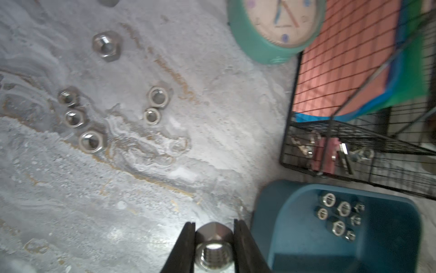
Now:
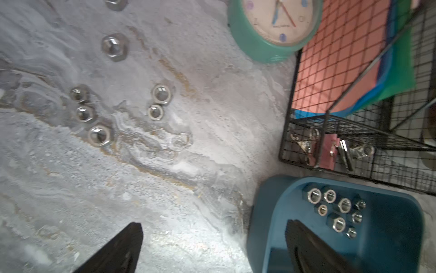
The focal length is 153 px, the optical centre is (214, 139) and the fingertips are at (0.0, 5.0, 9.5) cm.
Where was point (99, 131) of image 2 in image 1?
[91, 136]
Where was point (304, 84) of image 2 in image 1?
[306, 87]
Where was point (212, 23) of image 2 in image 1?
[212, 21]
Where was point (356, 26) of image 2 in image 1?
[362, 28]
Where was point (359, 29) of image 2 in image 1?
[366, 31]
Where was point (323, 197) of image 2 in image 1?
[322, 201]
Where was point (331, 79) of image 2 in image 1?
[335, 83]
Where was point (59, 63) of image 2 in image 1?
[45, 62]
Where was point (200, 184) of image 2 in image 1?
[199, 190]
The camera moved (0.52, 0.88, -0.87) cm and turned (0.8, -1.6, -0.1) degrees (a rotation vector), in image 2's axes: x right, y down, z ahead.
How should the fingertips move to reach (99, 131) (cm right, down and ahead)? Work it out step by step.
Same point in image 1: (91, 136)
Lens distortion: small
Without the rotation = (91, 136) rotated by (-0.8, 1.6, 0.1) degrees = (98, 138)
Parallax in y = 138 - 131 = 7 px, too small to triangulate
Depth by eye ≈ 18.8 cm
Right of the camera = (x - centre x) * depth / focal length = (99 - 214) * 18.8 / 153 = -14.1 cm
Down from the camera = (y - centre y) * depth / focal length = (131 - 139) * 18.8 / 153 = -1.0 cm
From the fingertips = (right, down, depth) - fingertips = (-14.1, -1.0, 18.8) - (0.0, 5.0, 9.5) = (-14.1, -6.0, 9.3) cm
Between the fingers? no
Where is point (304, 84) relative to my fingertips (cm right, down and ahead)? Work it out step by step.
Same point in image 1: (306, 87)
Lens distortion: small
Without the rotation = (306, 87) rotated by (-0.8, 1.6, 0.1) degrees = (312, 89)
Parallax in x = 312 - 304 = 8 px, too small to triangulate
Depth by eye ≈ 21.5 cm
Right of the camera ≈ 12.7 cm
Down from the camera ≈ -7.2 cm
From the fingertips = (right, down, depth) - fingertips = (12.7, -7.2, 21.5) - (0.0, 5.0, 9.5) = (12.7, -12.2, 12.0) cm
Between the fingers? no
